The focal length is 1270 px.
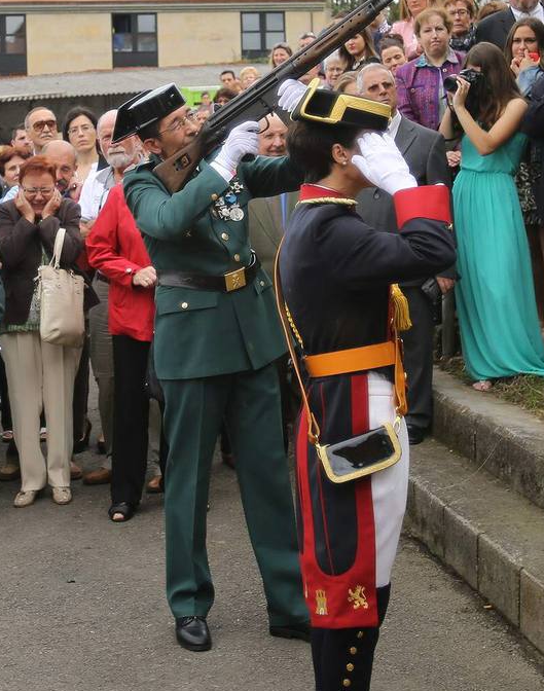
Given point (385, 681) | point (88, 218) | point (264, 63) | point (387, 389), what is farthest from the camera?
point (264, 63)

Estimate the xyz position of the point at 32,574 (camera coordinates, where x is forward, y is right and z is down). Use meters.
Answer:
(6.12, -1.14, 1.09)

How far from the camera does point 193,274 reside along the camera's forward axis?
5178 mm

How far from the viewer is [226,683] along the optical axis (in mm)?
4699

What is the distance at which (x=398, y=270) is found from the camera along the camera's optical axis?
11.7 ft

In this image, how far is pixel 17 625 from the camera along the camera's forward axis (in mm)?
5388

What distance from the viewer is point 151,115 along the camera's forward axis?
5.10 meters

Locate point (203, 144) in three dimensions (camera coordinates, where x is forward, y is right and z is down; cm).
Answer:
(514, -28, -81)

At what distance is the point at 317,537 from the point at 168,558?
1610 mm

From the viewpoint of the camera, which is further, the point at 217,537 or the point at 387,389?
the point at 217,537

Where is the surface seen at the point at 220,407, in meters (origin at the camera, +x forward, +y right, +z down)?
(5.28, -0.21, 0.26)

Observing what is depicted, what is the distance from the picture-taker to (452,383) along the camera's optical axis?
7.59m

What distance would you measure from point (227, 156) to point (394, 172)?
1.45 m

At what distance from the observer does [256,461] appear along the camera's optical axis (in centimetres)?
525

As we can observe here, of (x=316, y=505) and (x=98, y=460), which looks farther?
(x=98, y=460)

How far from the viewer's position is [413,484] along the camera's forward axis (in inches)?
257

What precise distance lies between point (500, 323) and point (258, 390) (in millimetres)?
2496

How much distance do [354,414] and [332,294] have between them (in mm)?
360

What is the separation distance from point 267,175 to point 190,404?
994 mm

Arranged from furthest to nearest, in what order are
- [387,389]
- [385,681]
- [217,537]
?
[217,537], [385,681], [387,389]

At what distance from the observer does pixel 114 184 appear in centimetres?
785

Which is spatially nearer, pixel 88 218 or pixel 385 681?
pixel 385 681

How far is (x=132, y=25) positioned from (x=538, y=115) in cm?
4933
